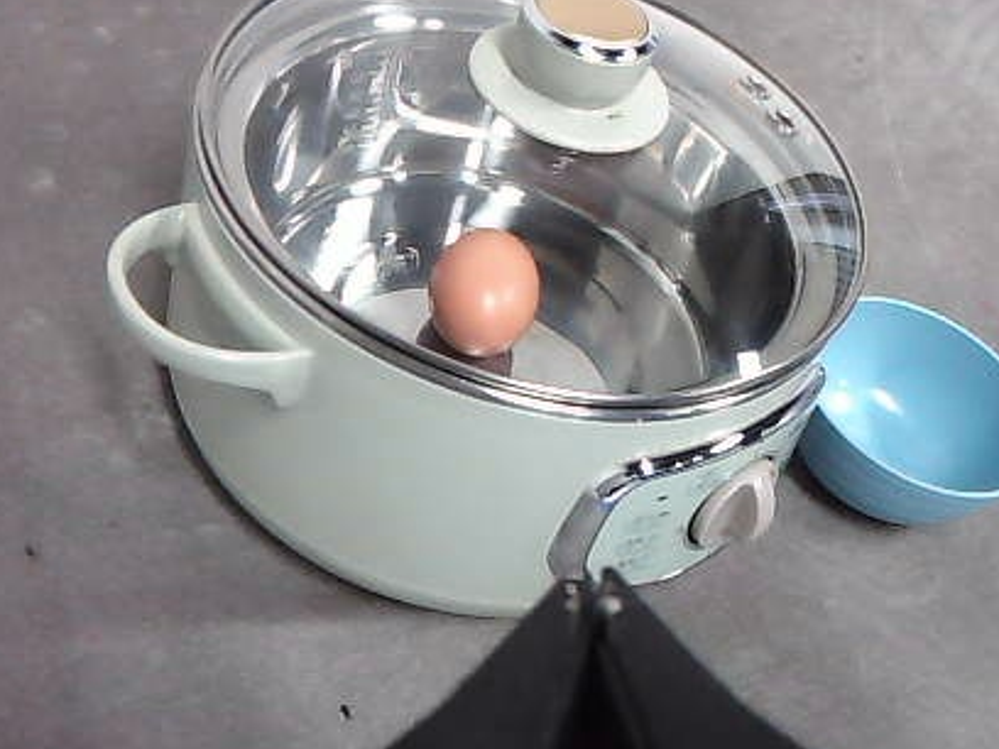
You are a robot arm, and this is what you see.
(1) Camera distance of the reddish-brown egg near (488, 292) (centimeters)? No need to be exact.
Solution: 42
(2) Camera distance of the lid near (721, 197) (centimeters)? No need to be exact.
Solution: 47
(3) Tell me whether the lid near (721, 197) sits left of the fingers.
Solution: No
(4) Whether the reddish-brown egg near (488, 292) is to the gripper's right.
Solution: No
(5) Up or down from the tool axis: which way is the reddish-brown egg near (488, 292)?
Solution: down
